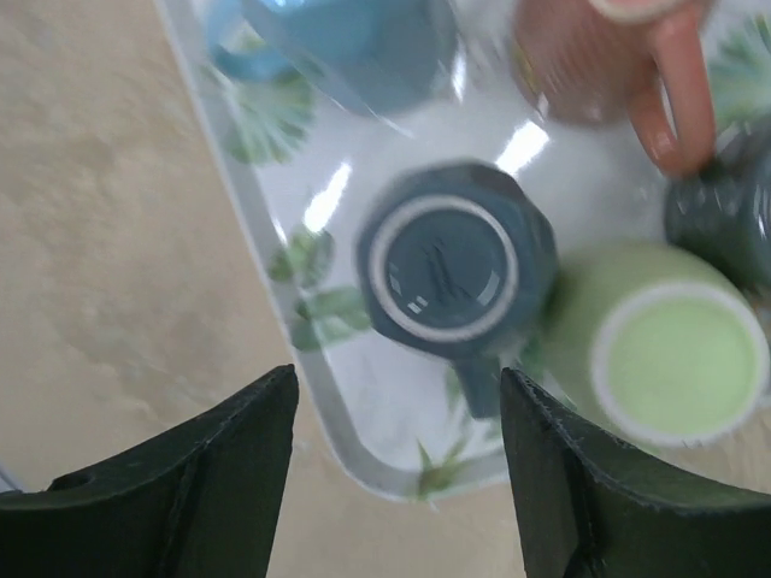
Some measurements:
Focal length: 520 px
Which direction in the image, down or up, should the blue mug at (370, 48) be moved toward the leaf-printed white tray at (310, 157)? Down.
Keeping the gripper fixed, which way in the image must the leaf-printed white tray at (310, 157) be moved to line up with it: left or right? Right.
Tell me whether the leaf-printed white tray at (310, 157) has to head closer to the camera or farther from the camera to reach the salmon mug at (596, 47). Closer.
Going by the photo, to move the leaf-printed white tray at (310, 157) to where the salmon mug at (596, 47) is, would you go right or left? Right.
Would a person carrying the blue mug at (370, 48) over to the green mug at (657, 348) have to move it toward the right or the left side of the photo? Right.
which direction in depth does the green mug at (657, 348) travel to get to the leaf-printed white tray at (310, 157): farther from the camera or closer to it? Farther.
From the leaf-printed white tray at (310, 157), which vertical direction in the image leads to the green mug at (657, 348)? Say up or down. Down.
